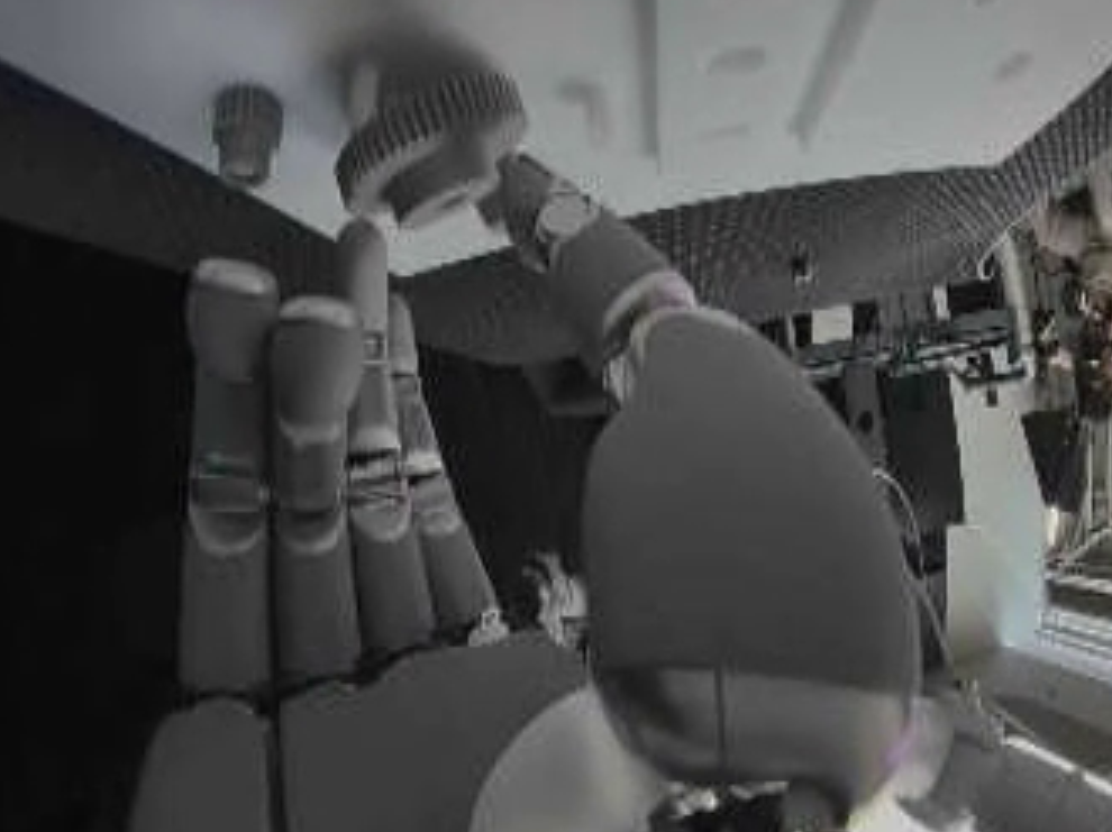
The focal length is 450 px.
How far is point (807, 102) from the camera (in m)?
0.138
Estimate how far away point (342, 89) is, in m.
0.126
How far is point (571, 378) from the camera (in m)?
1.342
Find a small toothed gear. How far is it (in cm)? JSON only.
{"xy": [244, 116], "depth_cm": 11.3}
